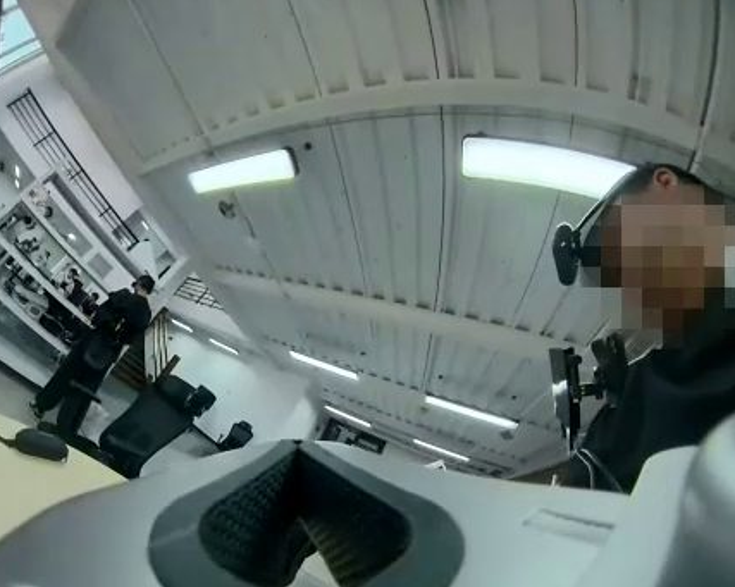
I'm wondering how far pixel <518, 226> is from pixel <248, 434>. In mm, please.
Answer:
5882 millimetres.
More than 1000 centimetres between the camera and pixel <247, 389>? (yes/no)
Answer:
No.
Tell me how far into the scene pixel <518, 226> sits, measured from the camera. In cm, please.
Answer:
176.8 centimetres.
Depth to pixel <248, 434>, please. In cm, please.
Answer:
479.4 centimetres.
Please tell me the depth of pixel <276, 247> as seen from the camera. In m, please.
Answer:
2.893 metres.
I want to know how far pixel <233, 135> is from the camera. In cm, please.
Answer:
165.5 centimetres.
